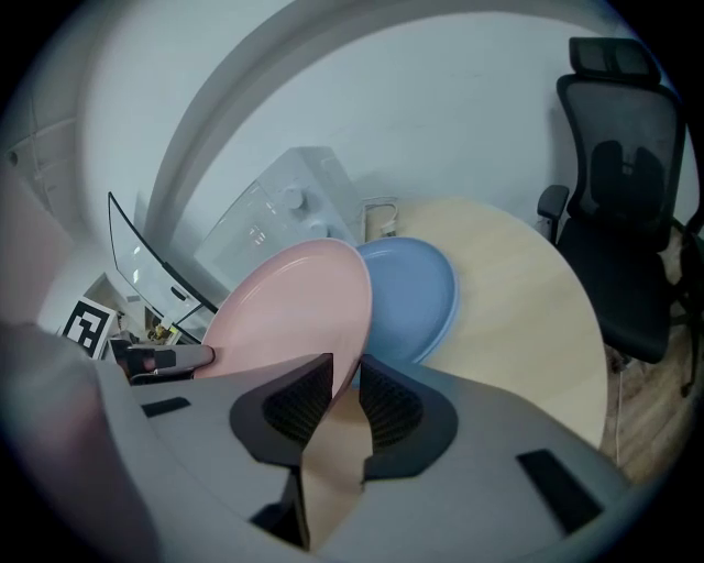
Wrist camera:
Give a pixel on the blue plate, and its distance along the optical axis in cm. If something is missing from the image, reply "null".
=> (413, 295), 21.8 cm
